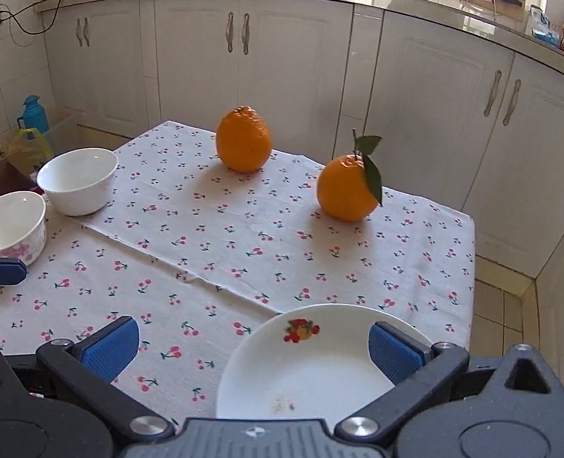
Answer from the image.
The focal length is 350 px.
What distance is the point at (x=171, y=41) from the camera at? Give it in centimetres. Tell me briefly.
Answer:
Somewhere near 116.3cm.
Tell me how far into the scene the point at (x=159, y=223) sits, measured from the camera. Give it in centimetres. Answer in a sentence.
Answer:
It's 41.5cm away.
How much further from the lens than the point at (x=406, y=7) is the point at (x=184, y=61)? Give it in centimetres. Tell me briefly.
Answer:
42.7cm farther.
Given 200cm, is the point at (x=329, y=85) nearer the camera than that? Return a boolean.
Answer:
True
Depth of the point at (x=248, y=349) from the viewer? Give it in centimetres. Tell me briefly.
Answer:
Somewhere near 25.1cm.
The point at (x=317, y=215) — depth? Give it in centimetres. Answer in a sentence.
Answer:
The depth is 45.4cm.
